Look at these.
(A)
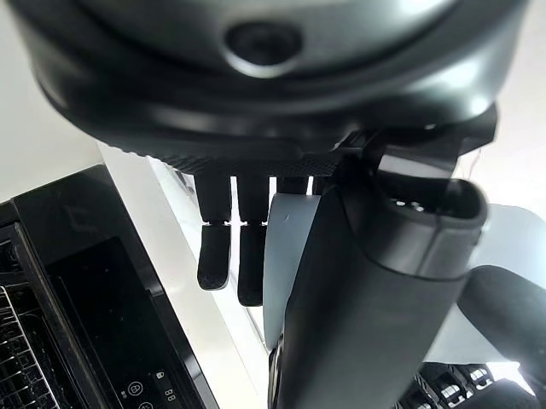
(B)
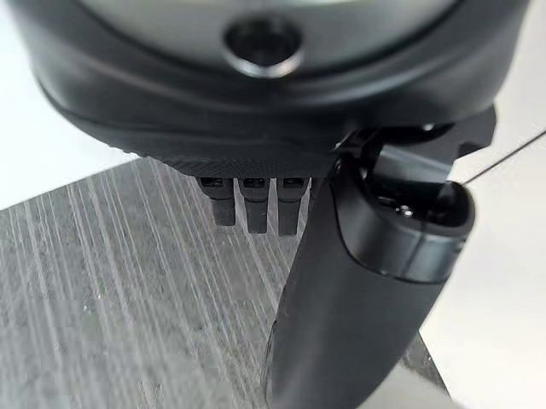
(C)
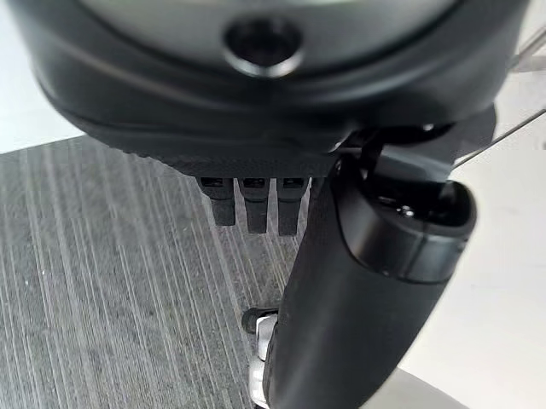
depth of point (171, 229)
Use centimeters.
53.9
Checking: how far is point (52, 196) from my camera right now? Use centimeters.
50.9
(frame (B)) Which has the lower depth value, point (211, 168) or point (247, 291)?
point (211, 168)
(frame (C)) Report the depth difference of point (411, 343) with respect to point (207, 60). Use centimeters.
2.4
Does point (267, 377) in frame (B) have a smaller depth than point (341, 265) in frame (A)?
no
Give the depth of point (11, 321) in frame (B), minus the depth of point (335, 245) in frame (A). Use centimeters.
43.0
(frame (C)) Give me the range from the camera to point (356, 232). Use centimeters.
6.2
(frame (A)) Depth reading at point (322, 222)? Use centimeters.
7.4
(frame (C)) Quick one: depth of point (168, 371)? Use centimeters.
49.4
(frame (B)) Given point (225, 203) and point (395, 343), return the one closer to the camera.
point (395, 343)
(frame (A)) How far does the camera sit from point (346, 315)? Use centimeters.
7.0
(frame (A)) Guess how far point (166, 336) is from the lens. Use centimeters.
30.8
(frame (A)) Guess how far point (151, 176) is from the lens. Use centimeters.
28.8
